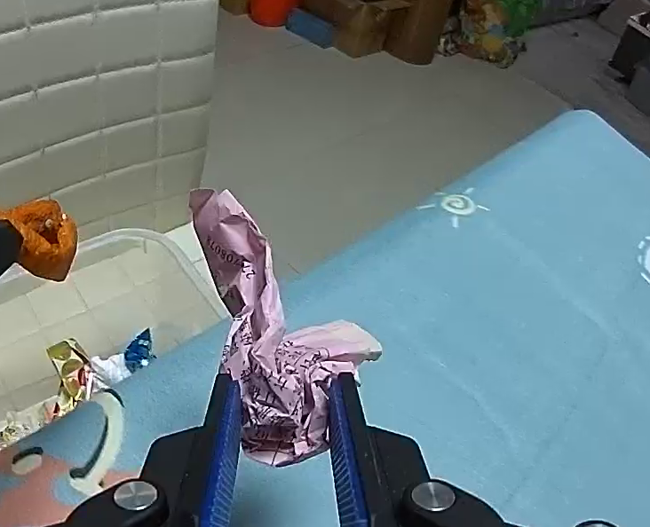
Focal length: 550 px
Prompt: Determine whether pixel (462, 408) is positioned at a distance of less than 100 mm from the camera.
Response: no

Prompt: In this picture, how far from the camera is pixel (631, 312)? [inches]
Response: Maybe 12.6 in.

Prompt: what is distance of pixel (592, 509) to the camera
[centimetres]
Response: Its depth is about 22.2 cm.

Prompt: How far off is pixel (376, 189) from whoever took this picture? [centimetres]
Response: 158.5 cm or so.

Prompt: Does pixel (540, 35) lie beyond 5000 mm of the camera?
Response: no

